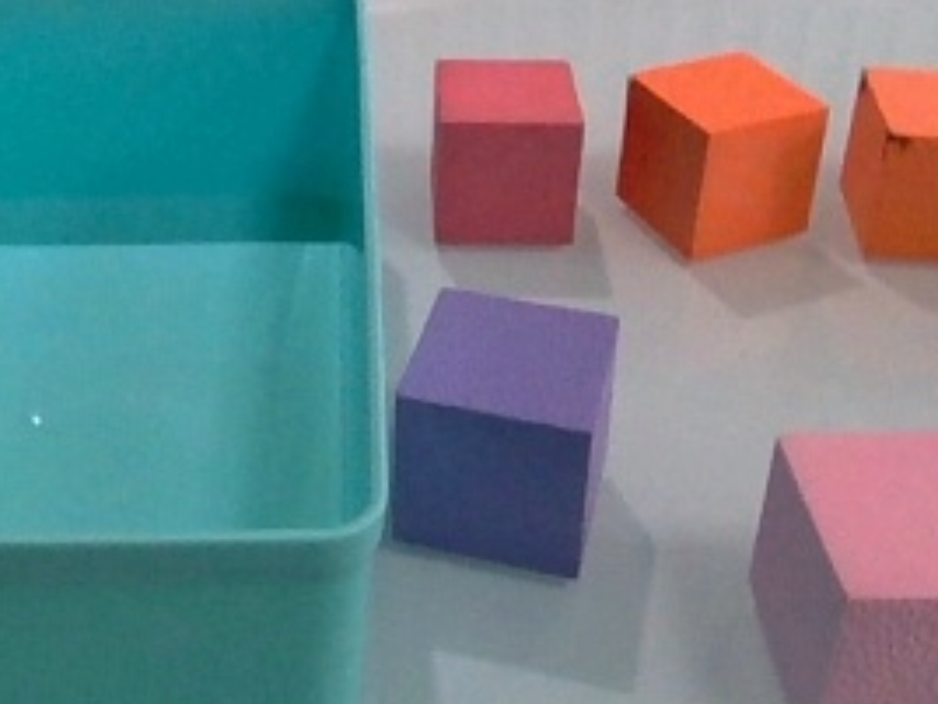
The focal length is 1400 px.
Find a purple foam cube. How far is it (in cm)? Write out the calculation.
Position in the image: (505, 422)
Endpoints: (479, 557), (519, 301)
Size in the image = √((519 - 479)² + (557 - 301)²) = 259 px
Real size ≈ 7.9 cm
Distance = focal length · real size / size in the image = 1400 · 7.9 / 259 = 42.7 cm
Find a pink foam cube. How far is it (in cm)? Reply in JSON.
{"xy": [904, 586], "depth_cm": 34.0}
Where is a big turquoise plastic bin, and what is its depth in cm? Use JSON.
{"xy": [117, 670], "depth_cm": 32.7}
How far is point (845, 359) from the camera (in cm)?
52.0
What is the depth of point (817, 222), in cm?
60.1
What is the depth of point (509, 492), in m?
0.409
